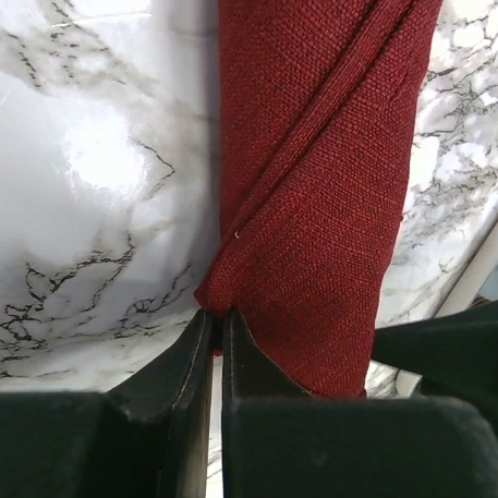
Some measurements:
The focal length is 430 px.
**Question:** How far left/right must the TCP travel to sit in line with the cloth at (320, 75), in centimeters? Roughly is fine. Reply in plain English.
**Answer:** For the fingers to line up with the cloth, the hand should shift 3cm right.

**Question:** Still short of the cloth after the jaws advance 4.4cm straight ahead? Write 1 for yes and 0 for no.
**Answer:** 0

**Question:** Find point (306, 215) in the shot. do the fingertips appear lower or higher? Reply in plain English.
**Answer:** The fingertips are lower in the shot.

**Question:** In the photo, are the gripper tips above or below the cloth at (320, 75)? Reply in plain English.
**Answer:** The gripper tips appear below the cloth at (320, 75) in the photo.

